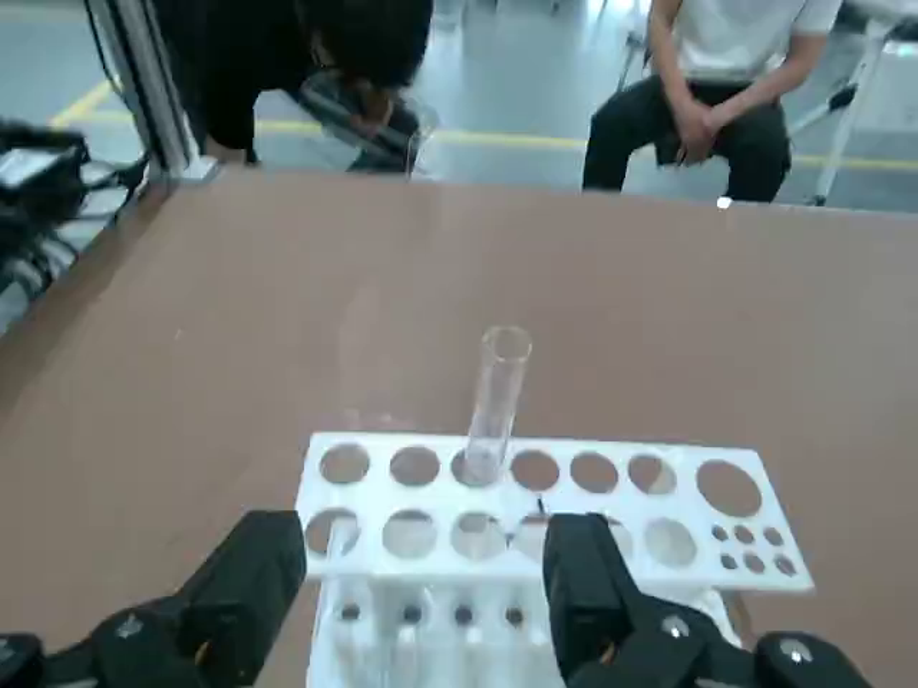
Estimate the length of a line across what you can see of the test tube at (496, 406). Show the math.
Actual size: about 1.5 cm
Opposite edges: (477, 403), (515, 409)
Size in the image = sqrt((515 - 477)^2 + (409 - 403)^2) = 38 px
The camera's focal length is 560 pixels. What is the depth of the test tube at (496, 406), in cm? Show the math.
Depth = focal length * actual size / size in the image = 560 * 1.5 / 38 = 22.1 cm
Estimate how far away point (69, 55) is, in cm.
301.2
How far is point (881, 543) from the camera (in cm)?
35.2
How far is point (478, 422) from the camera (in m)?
0.230
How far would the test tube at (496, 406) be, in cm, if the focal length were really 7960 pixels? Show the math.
Depth = focal length * actual size / size in the image = 7960 * 1.5 / 38 = 314.2 cm
